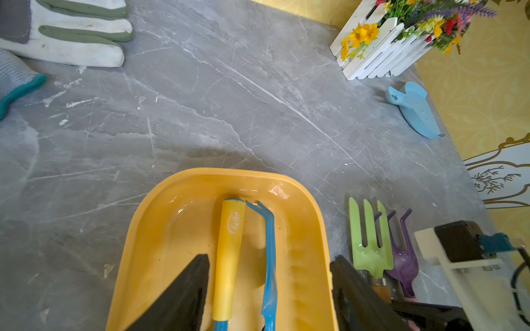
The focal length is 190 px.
Given the gripper's current pointing direction, how far ahead of the fingertips is the storage box located at (229, 175) in centimeters? Leave out the unit.
8.2
Should the jaws be shifted right to match up with the storage box located at (229, 175)? True or false?
false
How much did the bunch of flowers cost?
Can't tell from the photo.
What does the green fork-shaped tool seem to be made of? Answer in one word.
Plastic
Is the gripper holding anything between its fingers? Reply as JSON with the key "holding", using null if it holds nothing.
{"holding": null}
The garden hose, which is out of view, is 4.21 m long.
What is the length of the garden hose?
The garden hose is 4.21 m long.
